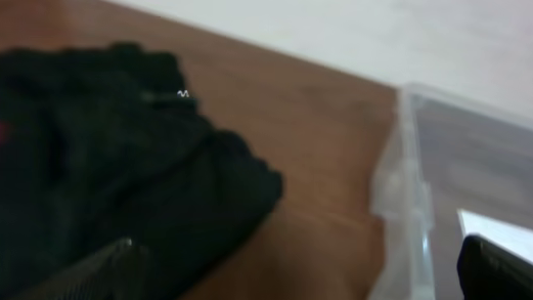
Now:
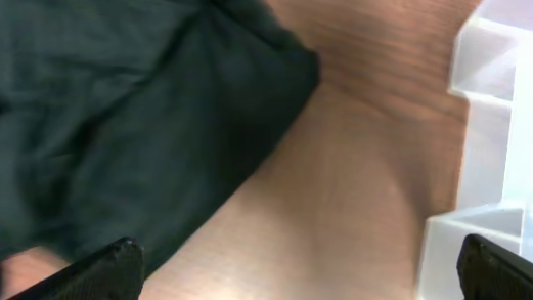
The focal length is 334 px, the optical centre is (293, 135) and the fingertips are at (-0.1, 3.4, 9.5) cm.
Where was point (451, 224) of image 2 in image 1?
out of view
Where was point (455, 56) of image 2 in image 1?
[372, 190]
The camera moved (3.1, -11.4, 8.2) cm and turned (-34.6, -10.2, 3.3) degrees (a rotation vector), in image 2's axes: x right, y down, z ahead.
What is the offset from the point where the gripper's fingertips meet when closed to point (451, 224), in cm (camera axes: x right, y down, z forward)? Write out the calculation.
Same point in image 1: out of view, so can't triangulate
Estimated depth ≈ 24.4 cm
Right of the camera ≈ 11.7 cm
Down from the camera ≈ 6.6 cm
From the fingertips = (right, down, depth) - fingertips = (11.7, 6.6, 24.4) - (-0.1, 3.4, 9.5) = (11.8, 3.2, 14.9) cm
Between the fingers? no
